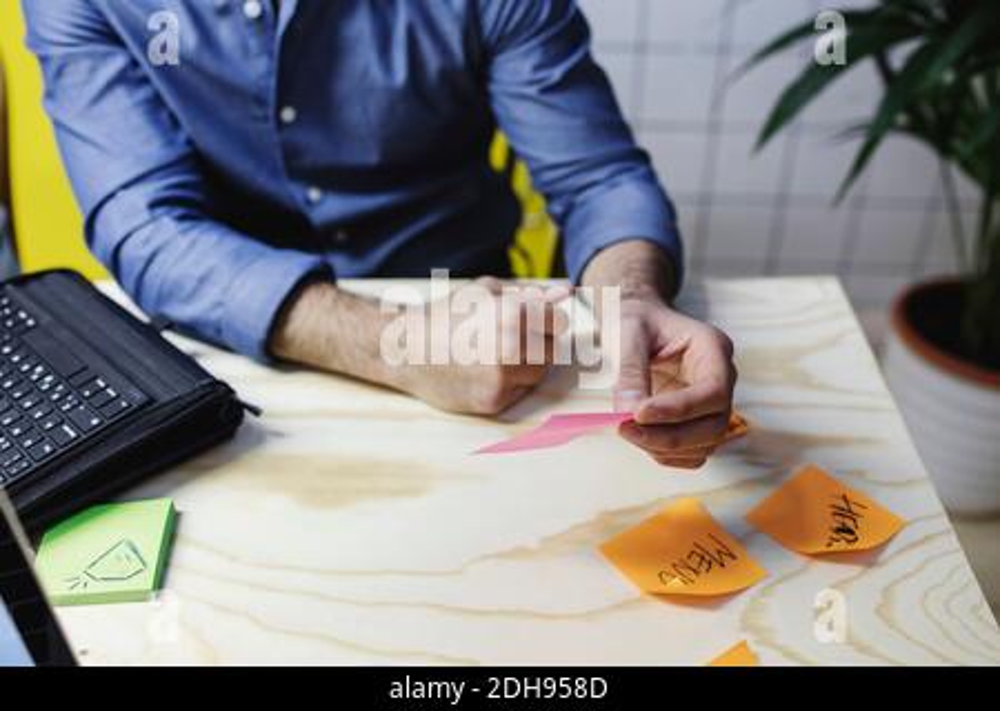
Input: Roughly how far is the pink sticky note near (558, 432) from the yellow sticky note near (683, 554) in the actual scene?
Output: Roughly 9.9 centimeters.
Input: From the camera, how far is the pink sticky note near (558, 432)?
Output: Roughly 87.8 centimeters.
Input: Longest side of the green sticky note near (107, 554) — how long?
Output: Roughly 7.5 centimeters.
